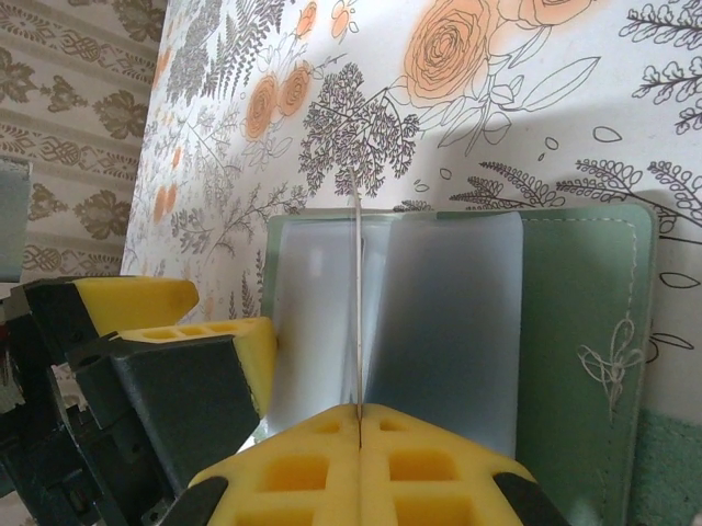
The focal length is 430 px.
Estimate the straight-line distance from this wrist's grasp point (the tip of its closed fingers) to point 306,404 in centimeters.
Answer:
8.0

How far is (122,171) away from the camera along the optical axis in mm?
596

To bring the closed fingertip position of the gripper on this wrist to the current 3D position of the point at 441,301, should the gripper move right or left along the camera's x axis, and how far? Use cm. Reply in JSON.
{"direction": "right", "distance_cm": 2.3}

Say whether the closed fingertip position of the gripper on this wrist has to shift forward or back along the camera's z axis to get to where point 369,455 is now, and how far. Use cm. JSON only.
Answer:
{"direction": "back", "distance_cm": 2.4}

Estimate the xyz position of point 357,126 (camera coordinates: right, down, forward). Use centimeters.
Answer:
(0.1, -5.7, 17.8)

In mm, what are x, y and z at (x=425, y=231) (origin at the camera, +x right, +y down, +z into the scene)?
(21, -9, 127)

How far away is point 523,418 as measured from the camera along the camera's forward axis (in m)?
0.10

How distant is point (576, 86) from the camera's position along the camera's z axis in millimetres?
106

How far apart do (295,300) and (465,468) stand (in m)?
0.13

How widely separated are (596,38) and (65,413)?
0.630ft

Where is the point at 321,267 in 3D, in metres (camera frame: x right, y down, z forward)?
(-0.013, 0.002, 0.169)

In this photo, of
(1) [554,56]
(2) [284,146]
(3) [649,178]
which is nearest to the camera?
(3) [649,178]

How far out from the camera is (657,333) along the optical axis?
0.09 meters

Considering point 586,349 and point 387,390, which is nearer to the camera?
point 586,349

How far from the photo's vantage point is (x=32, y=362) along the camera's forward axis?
0.17 metres

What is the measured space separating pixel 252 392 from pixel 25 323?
97mm

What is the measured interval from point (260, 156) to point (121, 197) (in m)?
0.44

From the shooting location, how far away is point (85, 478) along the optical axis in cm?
14.3

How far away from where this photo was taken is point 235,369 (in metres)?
0.15

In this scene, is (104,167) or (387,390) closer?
(387,390)

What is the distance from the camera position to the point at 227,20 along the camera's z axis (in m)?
0.34

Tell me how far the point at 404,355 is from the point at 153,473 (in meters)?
0.09

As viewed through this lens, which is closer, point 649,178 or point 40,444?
point 649,178

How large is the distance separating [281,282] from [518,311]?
118mm

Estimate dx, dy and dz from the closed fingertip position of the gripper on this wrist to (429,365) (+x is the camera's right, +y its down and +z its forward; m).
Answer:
(0.020, -0.007, 0.027)

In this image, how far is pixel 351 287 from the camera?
6.04 inches

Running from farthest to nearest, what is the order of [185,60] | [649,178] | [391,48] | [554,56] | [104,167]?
[104,167], [185,60], [391,48], [554,56], [649,178]
